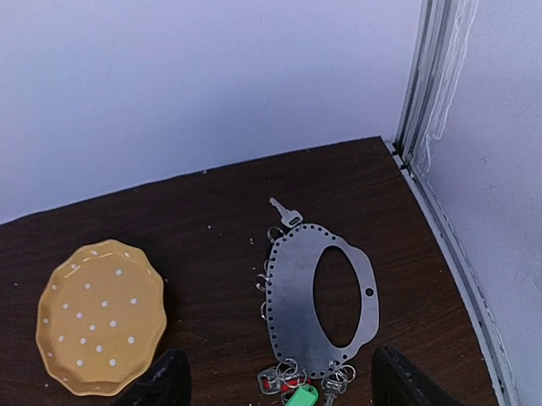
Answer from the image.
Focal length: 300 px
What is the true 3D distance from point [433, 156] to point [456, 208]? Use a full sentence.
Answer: Going straight from point [433, 156] to point [456, 208] covers 8.9 centimetres.
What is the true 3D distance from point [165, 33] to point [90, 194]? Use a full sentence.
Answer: Going straight from point [165, 33] to point [90, 194] covers 28.7 centimetres.
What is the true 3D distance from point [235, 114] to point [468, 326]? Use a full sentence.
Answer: Going straight from point [235, 114] to point [468, 326] covers 37.4 centimetres.
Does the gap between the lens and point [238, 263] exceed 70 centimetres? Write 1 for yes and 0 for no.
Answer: 0
